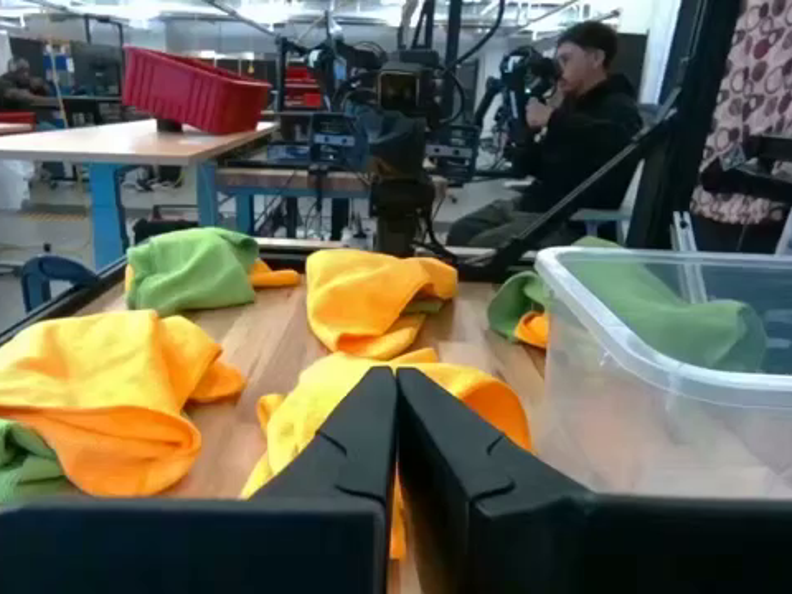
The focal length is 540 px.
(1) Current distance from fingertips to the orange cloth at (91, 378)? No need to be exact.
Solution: From the fingertips, the distance to the orange cloth at (91, 378) comes to 0.36 m.
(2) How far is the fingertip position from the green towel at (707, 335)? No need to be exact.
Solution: The distance from the fingertips to the green towel at (707, 335) is 0.33 m.
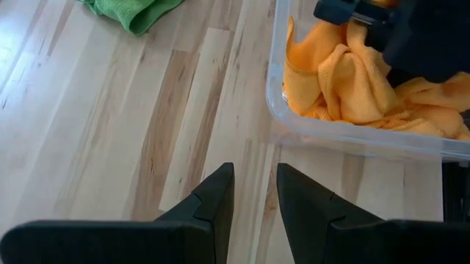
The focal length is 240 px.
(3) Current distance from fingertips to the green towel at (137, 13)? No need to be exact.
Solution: From the fingertips, the distance to the green towel at (137, 13) comes to 0.36 m.
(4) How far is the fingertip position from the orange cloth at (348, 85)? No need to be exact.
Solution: The distance from the fingertips to the orange cloth at (348, 85) is 0.18 m.
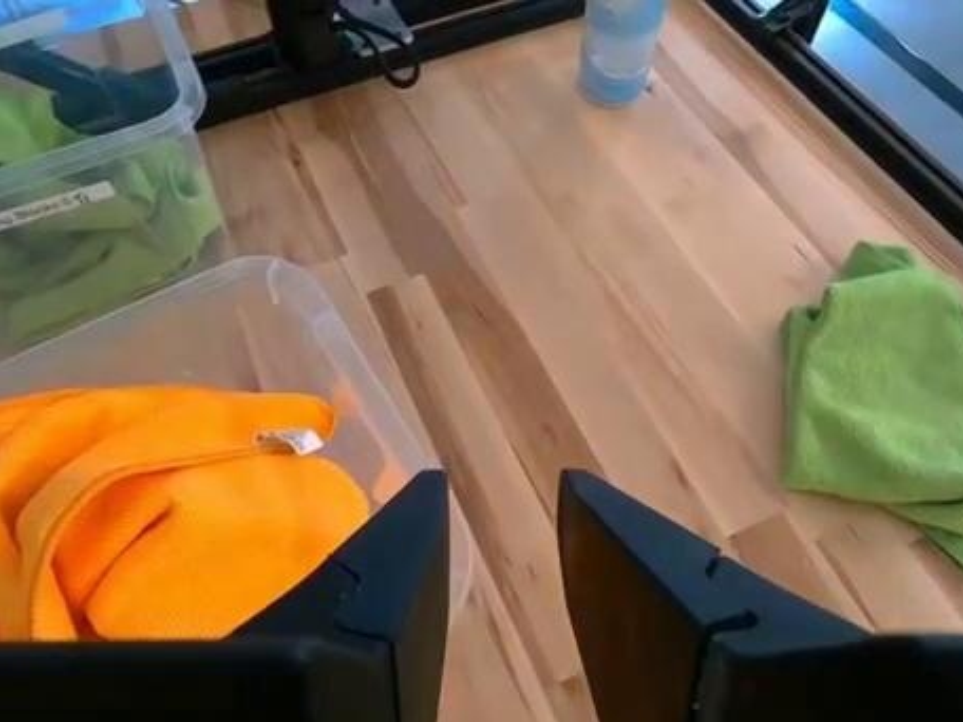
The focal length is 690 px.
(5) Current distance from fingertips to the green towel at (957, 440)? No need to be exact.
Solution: From the fingertips, the distance to the green towel at (957, 440) comes to 0.39 m.
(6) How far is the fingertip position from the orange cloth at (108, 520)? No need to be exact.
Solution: The distance from the fingertips to the orange cloth at (108, 520) is 0.21 m.
